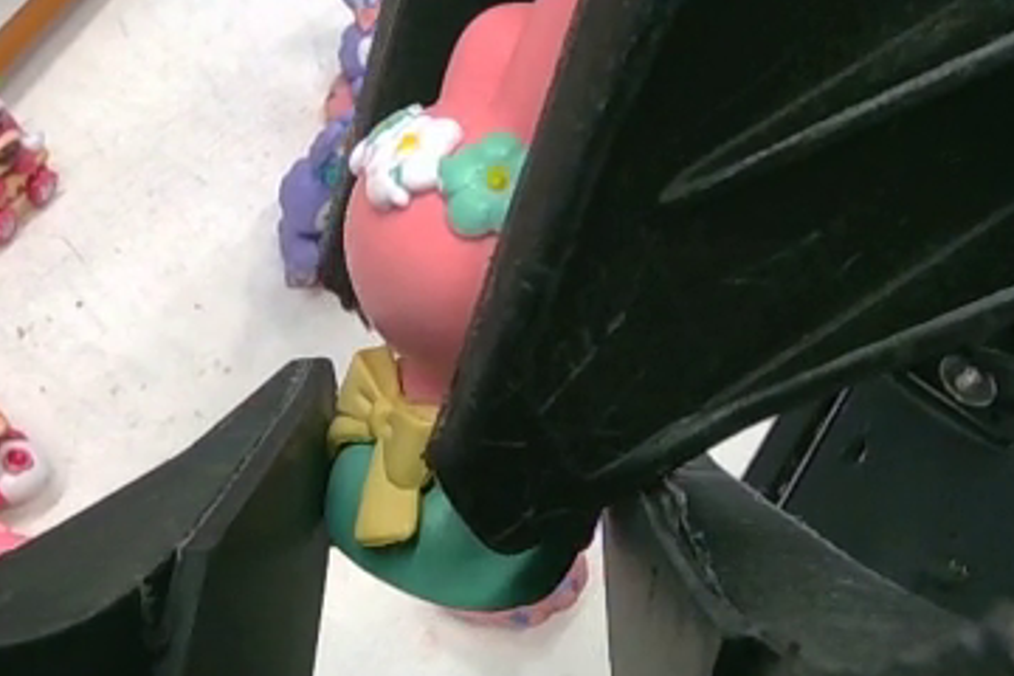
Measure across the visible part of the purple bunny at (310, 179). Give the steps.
Real size ~ 7.0 cm
Edges: (287, 279), (324, 125)
Apparent size = sqrt((324 - 287)**2 + (279 - 125)**2) = 158 px
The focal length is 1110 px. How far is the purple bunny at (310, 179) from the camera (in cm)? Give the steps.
Distance from the camera = focal length * real size / apparent size = 1110 * 7.0 / 158 = 49.2 cm
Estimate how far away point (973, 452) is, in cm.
52.3
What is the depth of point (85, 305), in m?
0.457
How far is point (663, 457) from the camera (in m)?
0.101
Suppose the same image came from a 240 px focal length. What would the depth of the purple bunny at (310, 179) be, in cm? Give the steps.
Distance from the camera = focal length * real size / apparent size = 240 * 7.0 / 158 = 10.6 cm
